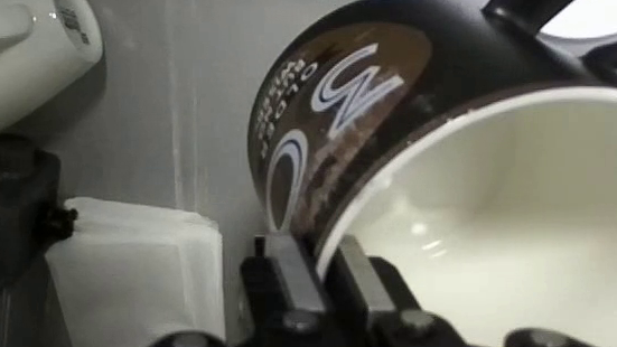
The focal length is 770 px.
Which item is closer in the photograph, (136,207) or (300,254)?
(300,254)

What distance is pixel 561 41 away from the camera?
29.9cm

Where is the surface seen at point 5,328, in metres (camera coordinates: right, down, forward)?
(-0.165, 0.085, 0.396)

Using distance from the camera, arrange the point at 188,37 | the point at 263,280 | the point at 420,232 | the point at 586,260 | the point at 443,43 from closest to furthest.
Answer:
1. the point at 263,280
2. the point at 443,43
3. the point at 586,260
4. the point at 420,232
5. the point at 188,37

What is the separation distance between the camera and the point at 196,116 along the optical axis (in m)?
0.391

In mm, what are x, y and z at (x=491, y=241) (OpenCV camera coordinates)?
(50, 19, 229)

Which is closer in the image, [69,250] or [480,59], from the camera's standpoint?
[480,59]

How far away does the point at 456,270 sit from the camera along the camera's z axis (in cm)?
23.2

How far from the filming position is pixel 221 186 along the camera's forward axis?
40.2cm

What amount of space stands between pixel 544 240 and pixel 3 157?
10.60 inches

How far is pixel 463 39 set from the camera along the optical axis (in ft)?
0.574

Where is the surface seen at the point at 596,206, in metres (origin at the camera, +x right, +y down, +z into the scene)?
(0.070, 0.009, 0.209)

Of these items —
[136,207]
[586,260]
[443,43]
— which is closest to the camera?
[443,43]

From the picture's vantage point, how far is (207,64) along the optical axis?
37.9cm

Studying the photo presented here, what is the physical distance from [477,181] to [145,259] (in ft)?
0.697

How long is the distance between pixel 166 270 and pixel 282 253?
0.249m

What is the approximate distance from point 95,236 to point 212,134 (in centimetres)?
8.2

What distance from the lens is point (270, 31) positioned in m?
0.367

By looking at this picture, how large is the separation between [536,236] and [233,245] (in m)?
0.216

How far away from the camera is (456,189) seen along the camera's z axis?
9.19 inches

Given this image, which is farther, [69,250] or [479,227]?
[69,250]

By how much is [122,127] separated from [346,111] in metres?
0.254

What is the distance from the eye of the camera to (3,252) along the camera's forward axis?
364 mm
